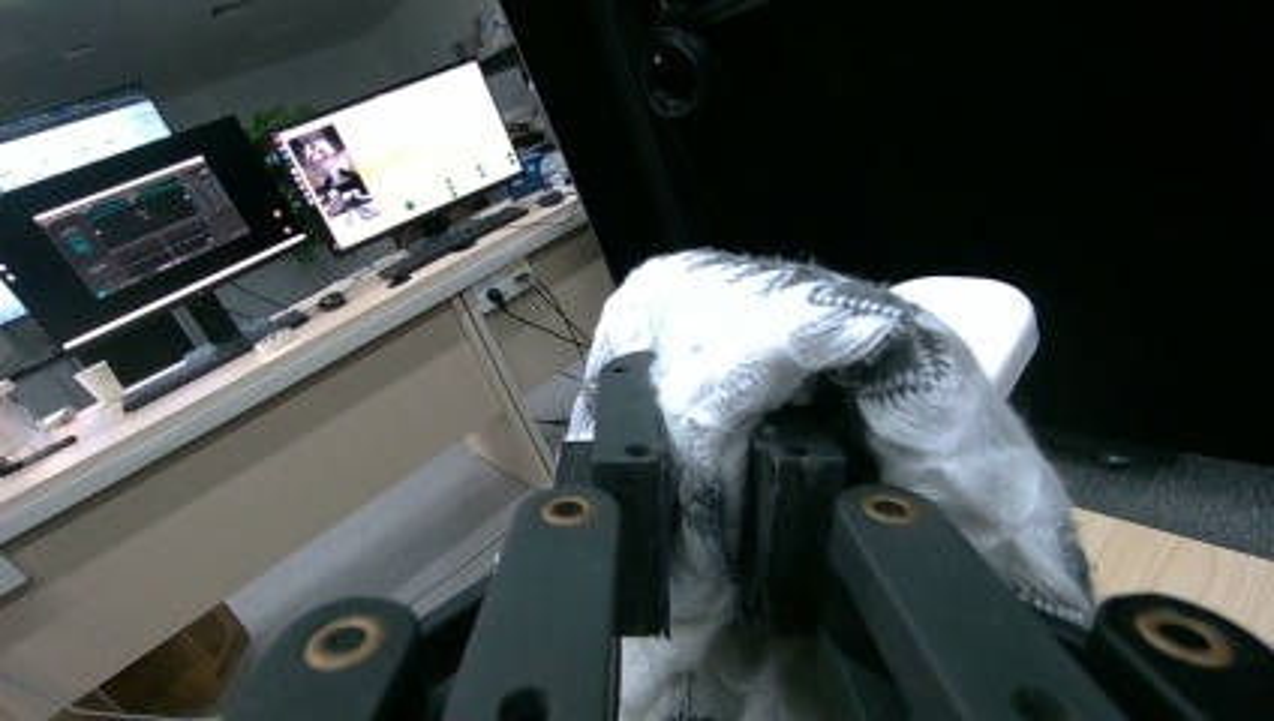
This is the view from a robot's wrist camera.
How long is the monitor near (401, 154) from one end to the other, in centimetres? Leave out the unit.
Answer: 58.8
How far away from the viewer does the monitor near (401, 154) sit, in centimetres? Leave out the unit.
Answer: 182.9
